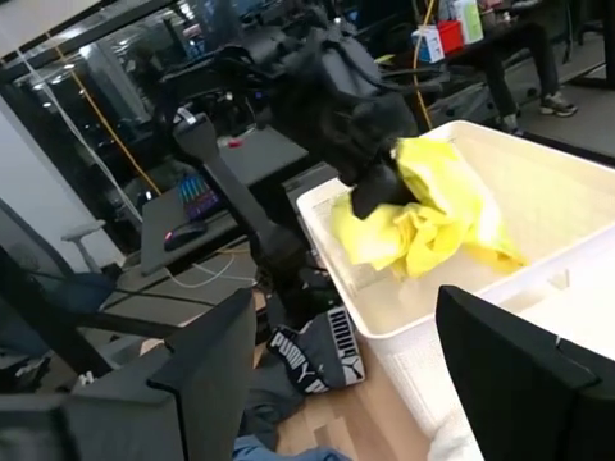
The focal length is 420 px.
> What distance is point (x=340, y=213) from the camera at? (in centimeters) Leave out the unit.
49.5
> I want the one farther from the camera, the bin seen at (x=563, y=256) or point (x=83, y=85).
point (x=83, y=85)
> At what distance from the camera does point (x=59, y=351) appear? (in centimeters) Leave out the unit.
67.2
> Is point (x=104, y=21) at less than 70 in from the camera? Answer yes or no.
no
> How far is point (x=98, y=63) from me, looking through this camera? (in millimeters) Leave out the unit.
3305
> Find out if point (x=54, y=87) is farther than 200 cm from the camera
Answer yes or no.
yes
